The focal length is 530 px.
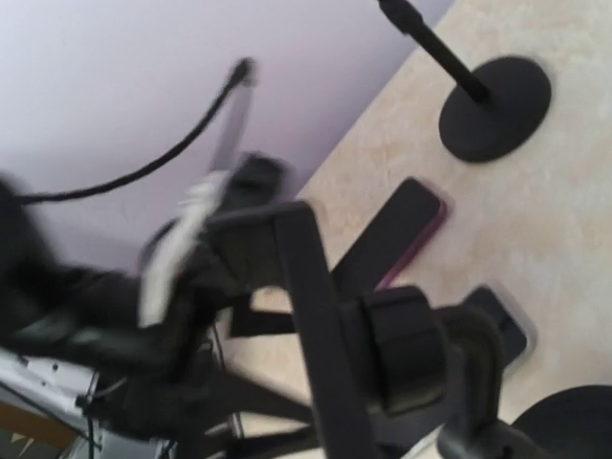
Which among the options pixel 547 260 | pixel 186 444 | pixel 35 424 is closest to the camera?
pixel 186 444

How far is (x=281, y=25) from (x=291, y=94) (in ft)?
0.29

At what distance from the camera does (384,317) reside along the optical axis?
96 mm

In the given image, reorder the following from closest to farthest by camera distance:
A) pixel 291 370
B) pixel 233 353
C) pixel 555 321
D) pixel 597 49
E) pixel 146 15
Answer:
1. pixel 555 321
2. pixel 597 49
3. pixel 291 370
4. pixel 146 15
5. pixel 233 353

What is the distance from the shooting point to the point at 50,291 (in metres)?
0.24

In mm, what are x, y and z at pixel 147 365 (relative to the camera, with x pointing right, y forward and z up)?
(-79, 255, -67)

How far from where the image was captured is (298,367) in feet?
1.69

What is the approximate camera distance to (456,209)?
454 mm

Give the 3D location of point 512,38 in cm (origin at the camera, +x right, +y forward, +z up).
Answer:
(20.7, 49.7, 19.2)

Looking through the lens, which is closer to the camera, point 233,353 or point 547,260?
point 547,260

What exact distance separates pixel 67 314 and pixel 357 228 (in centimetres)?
34.2

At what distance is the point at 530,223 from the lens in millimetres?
387

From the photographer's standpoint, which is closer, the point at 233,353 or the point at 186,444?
the point at 186,444

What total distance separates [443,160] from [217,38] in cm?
29.7

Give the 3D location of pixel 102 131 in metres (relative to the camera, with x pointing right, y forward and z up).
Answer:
(-0.241, 0.605, 0.116)

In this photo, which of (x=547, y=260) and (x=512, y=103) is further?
(x=512, y=103)

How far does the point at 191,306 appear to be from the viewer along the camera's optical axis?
27.3cm

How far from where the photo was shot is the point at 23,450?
2264 mm

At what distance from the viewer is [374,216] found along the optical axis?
0.52 metres

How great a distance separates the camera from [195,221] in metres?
0.24

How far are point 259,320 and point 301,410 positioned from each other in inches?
4.25

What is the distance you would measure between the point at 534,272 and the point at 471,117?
0.17 meters

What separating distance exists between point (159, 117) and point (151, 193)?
0.10 m
